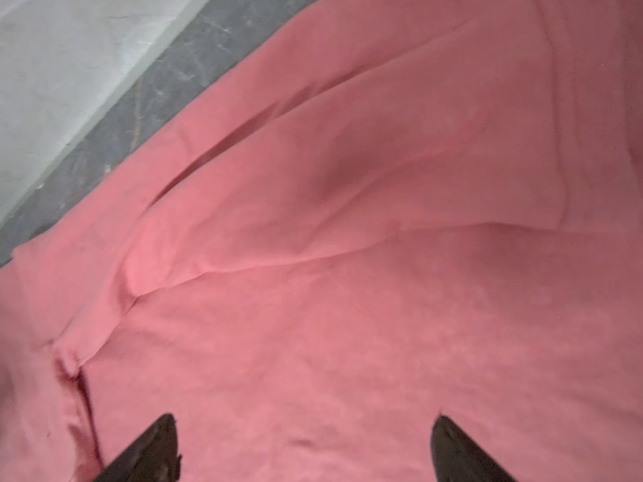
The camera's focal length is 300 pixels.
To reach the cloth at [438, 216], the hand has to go right.
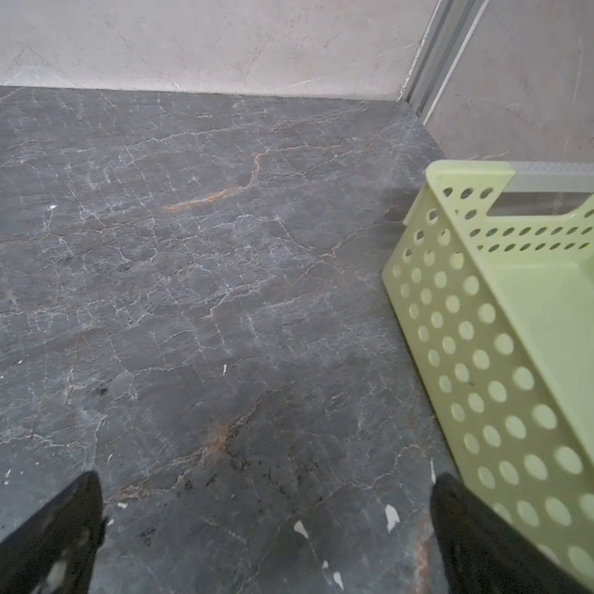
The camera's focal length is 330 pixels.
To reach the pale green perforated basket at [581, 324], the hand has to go right.
